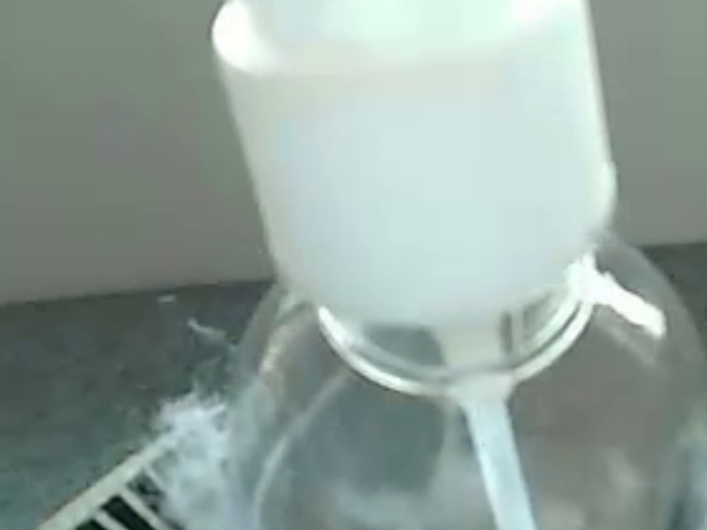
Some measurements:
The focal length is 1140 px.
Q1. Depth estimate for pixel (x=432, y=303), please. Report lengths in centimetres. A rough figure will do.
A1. 9 centimetres

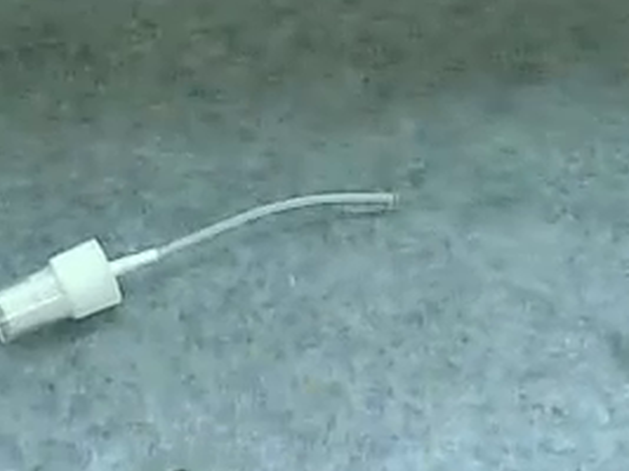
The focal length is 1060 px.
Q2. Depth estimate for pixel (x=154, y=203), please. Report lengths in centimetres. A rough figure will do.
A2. 38 centimetres

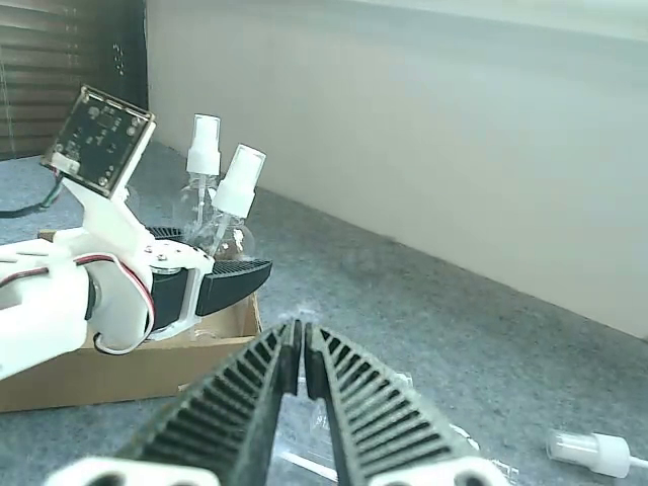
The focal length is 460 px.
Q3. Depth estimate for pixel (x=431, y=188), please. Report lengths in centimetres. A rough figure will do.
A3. 48 centimetres

